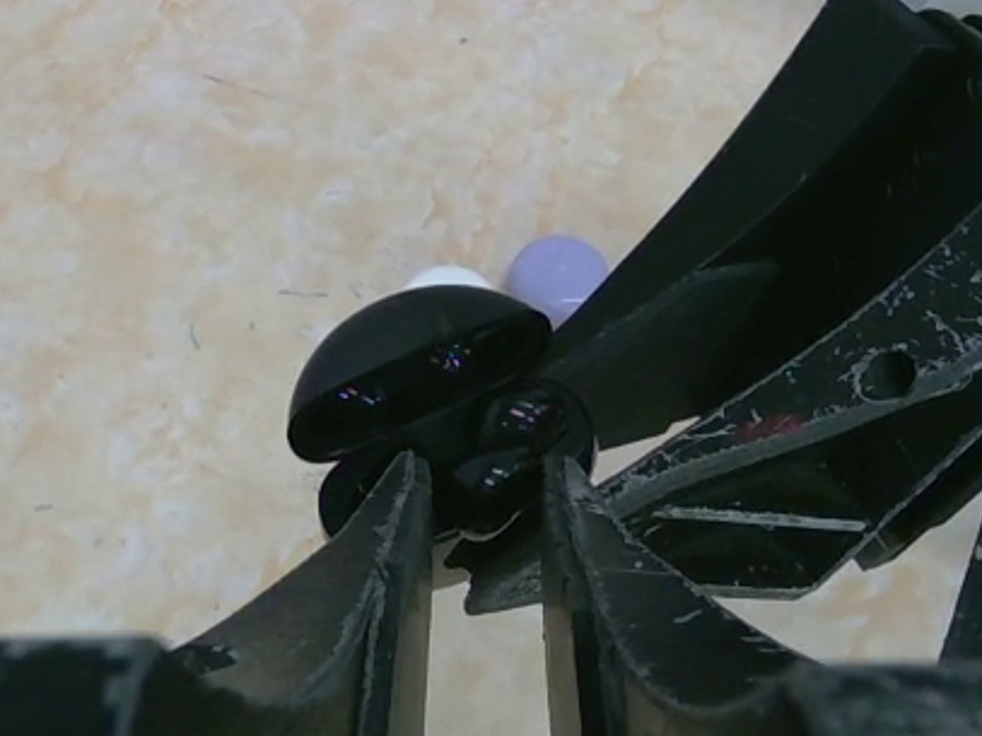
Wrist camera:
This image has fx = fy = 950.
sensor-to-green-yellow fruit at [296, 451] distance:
not visible
